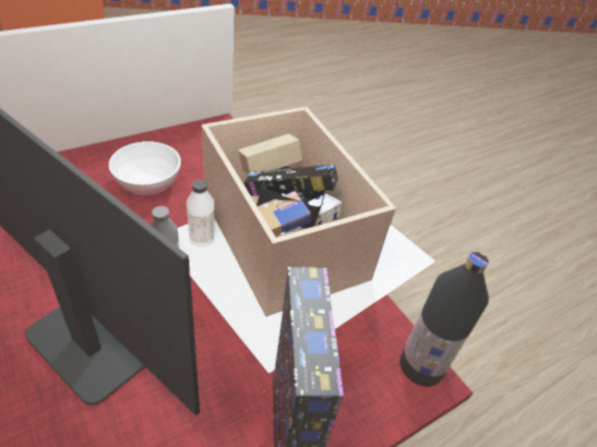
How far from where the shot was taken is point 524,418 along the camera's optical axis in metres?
1.752

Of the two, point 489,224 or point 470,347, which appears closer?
point 470,347

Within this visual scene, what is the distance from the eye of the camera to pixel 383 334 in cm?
100.5

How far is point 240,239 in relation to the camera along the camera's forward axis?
3.365 feet

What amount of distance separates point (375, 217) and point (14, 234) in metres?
0.675

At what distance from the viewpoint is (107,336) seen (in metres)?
0.924

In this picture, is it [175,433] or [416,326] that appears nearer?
[175,433]

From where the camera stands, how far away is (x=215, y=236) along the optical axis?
1149 mm

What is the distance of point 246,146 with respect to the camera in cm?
116.6

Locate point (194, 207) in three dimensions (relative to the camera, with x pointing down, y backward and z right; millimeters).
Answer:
(-34, -1038, -218)

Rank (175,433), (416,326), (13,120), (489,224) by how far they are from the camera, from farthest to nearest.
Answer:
(489,224)
(416,326)
(175,433)
(13,120)

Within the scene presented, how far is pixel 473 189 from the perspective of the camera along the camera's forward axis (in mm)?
2665

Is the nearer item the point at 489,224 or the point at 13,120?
the point at 13,120

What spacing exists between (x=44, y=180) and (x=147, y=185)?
0.506 metres

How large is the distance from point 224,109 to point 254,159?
1.640 ft

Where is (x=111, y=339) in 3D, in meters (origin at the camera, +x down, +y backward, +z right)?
(0.216, -0.920, -0.347)

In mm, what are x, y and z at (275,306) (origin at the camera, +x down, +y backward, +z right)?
(167, -992, -46)

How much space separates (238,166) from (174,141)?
30.1 cm

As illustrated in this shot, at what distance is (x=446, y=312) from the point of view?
784mm

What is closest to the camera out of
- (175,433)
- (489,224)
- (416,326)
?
(175,433)

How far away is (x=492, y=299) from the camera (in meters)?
2.126

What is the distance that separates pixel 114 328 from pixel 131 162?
0.587m

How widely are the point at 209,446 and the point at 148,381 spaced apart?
161 mm
